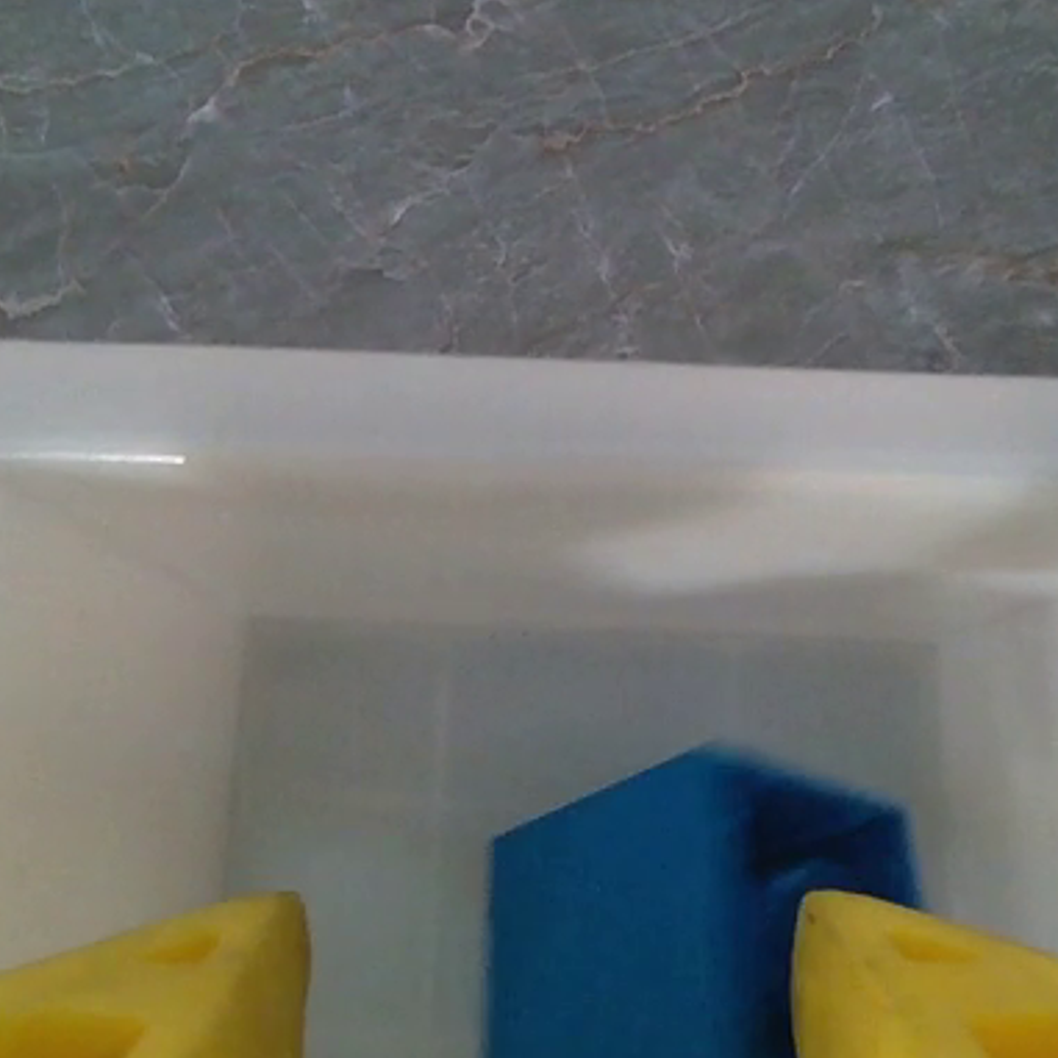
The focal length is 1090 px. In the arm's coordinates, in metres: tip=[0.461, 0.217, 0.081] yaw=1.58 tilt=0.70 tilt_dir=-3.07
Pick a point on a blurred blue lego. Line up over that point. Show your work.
Blurred blue lego: at (653, 964)
Going straight down, the gripper lands at: (569, 912)
Offset right in the image: about 0.010 m
Offset up in the image: about -0.004 m
Image right, in the arm's axes = (cos(yaw), sin(yaw)) = (cos(1.58), sin(1.58)) = (-0.009, 1.000)
Image up, in the arm's axes = (-sin(yaw), cos(yaw)) = (-1.000, -0.009)
Move = offset right * image right + offset up * image up = 0.010 * (-0.009, 1.000) + (-0.004) * (-1.000, -0.009) = (0.004, 0.010) m
Target = tip + move = (0.461, 0.217) + (0.004, 0.010) = (0.465, 0.227) m
Length of the move = sqrt(0.004^2 + 0.010^2) = 0.011 m
Lined up before the move (within 0.02 m)? 0.011 < 0.02, so yes
